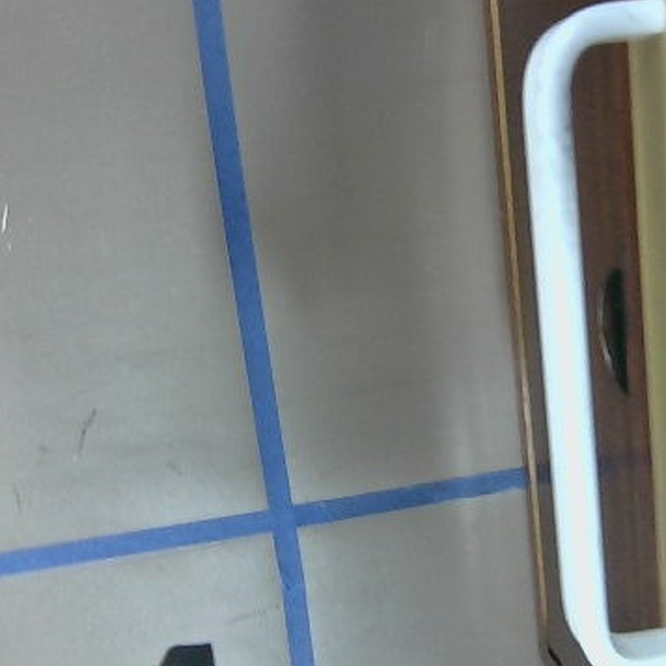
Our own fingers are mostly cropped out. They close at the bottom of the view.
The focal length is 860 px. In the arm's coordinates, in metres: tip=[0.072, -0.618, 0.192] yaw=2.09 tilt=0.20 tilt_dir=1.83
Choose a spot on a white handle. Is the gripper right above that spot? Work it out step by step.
White handle: at (652, 657)
Spot straight below the gripper: (344, 410)
Gap right in the picture ≈ 0.056 m
Gap up in the picture ≈ -0.030 m
Picture right, in the arm's axes = (cos(yaw), sin(yaw)) = (cos(2.09), sin(2.09)) = (-0.496, 0.868)
Picture up, in the arm's axes = (-sin(yaw), cos(yaw)) = (-0.868, -0.496)
Move = gap right × picture right + gap up × picture up = 0.056 × (-0.496, 0.868) + (-0.030) × (-0.868, -0.496) = (-0.002, 0.063) m
New position = tip + move = (0.072, -0.618) + (-0.002, 0.063) = (0.070, -0.555) m
Distance to move = √((-0.002)² + 0.063²) = 0.063 m
Lined up (within 0.02 m)? 0.063 ≥ 0.02, so no
